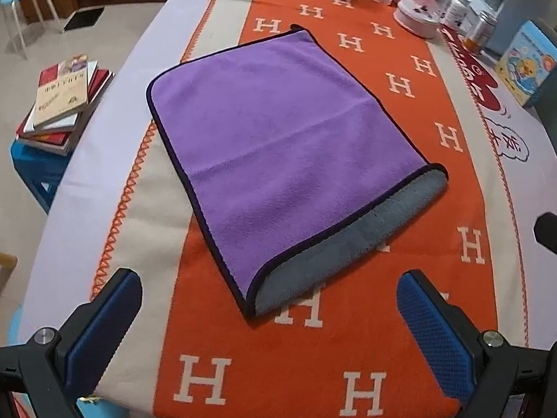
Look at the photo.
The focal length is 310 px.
Operator: Suppose the blue stool at pixel (40,170) gets towed away from the orange H-patterned table runner at pixel (335,363). Which side of the blue stool at pixel (40,170) is at the front, right or left?
Robot: left
Operator: Moving at the same steady speed straight from the camera, which could the gripper reach first, the blue stool at pixel (40,170) or the grey underside at pixel (293,278)?
Robot: the grey underside
Operator: Does the blue stool at pixel (40,170) fail to be nearer the lens than the grey underside at pixel (293,278)?
Robot: yes
Operator: Consider two statements: the grey underside at pixel (293,278) is to the right of the blue stool at pixel (40,170), and the grey underside at pixel (293,278) is to the left of the blue stool at pixel (40,170). Which statement holds, the first claim or the second claim?
Robot: the first claim
